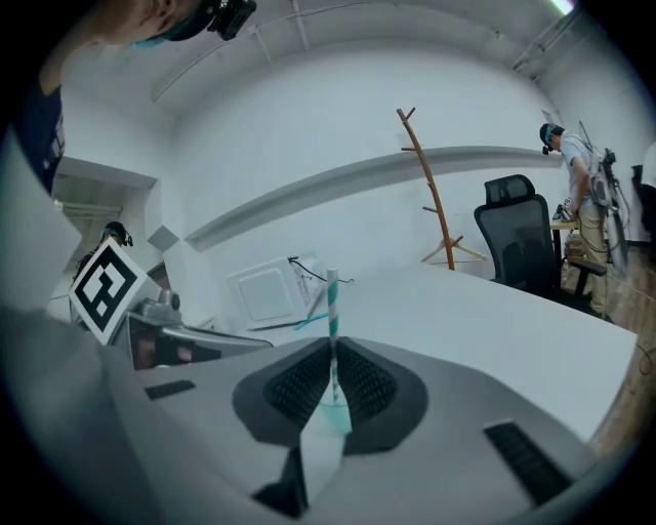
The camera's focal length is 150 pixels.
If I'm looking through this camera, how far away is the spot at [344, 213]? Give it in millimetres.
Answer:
1050 mm
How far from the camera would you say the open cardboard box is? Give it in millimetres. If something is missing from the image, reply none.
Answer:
none
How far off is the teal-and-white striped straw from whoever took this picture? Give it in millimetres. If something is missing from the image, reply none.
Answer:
93 mm
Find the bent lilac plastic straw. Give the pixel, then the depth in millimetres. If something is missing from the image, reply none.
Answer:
none
